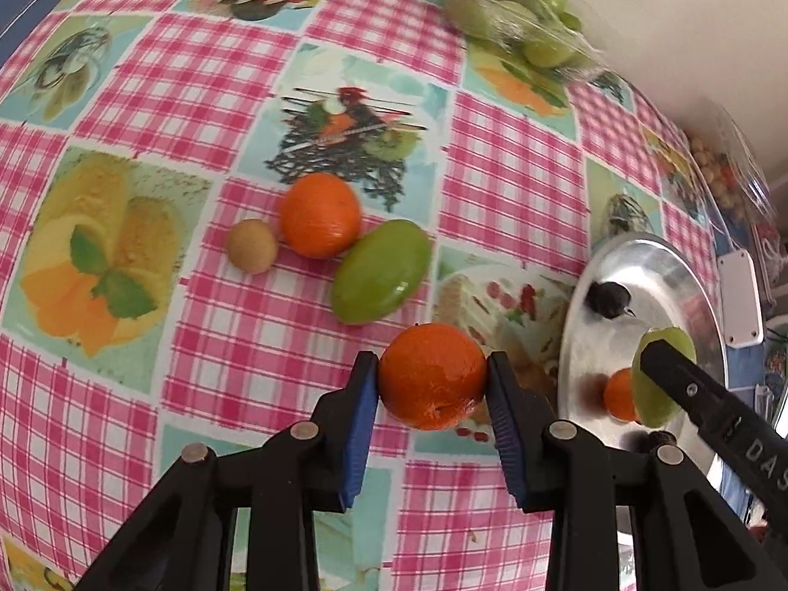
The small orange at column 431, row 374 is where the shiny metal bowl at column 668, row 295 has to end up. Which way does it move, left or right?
left

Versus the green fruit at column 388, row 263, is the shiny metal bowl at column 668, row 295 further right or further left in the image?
right

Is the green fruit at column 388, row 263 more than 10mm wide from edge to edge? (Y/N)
Y

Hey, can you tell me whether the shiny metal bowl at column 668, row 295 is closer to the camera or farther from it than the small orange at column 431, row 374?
farther

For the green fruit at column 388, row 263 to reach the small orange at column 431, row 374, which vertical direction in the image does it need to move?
down

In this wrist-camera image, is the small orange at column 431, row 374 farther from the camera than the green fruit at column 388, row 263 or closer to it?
closer

